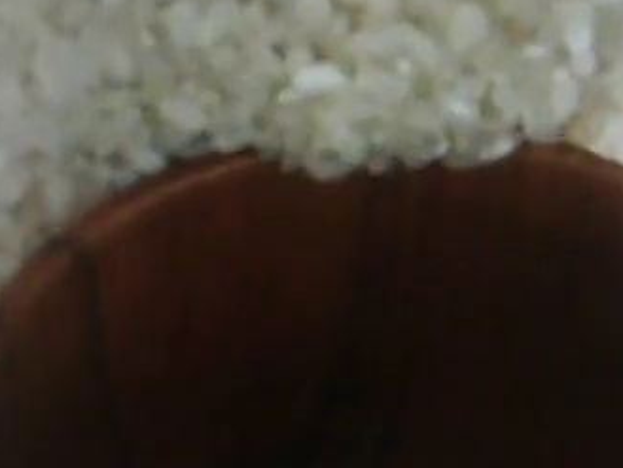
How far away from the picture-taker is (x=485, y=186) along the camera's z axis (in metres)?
0.095

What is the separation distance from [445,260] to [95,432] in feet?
0.132

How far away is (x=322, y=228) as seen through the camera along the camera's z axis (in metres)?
0.099

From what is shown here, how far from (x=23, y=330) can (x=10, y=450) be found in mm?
11

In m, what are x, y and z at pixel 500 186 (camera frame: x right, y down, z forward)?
(0.020, -0.005, 0.095)

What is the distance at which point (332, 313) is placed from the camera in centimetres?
10.5

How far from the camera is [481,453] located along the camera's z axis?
0.368ft

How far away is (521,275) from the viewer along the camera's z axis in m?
0.100

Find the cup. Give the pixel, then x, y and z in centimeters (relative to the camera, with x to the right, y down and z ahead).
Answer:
(383, 419), at (0.9, 2.2, 11.2)

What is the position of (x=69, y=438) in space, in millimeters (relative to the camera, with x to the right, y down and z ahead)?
(-24, 20, 95)

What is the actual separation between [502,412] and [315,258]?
0.098 feet

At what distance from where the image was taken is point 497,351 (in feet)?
0.347

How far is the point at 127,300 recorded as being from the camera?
9.5 centimetres

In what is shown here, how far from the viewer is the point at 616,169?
92 millimetres
